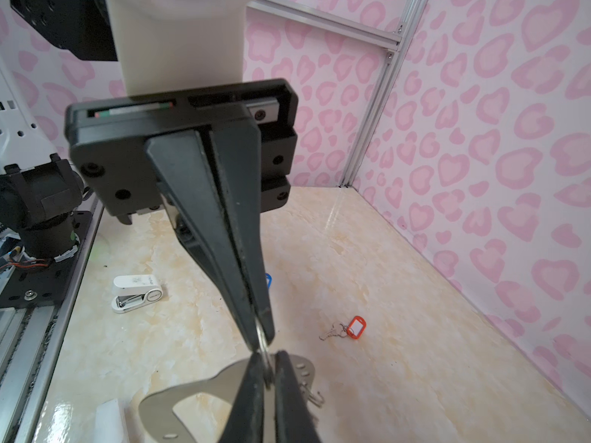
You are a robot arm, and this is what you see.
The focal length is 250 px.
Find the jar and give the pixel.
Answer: No jar visible
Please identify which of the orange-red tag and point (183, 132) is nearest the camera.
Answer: Point (183, 132)
